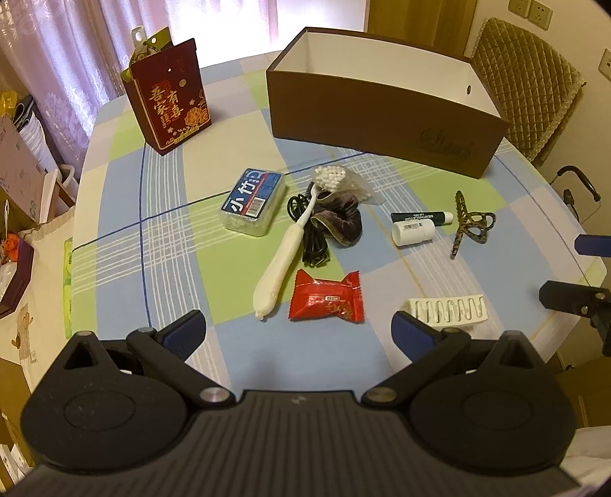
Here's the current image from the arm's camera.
The surface at (481, 151) sits 337 millimetres from the camera.
The range from the camera to the surface at (358, 383) is 241 millimetres.
The surface at (293, 325) lies at roughly 273 millimetres from the camera.
The surface at (149, 234) lies at roughly 335 millimetres from the camera.
The camera sees the surface at (450, 156) at a depth of 363 millimetres.
In the real scene, the surface at (267, 237) and the surface at (450, 156) are separated by 289 millimetres, point to point.
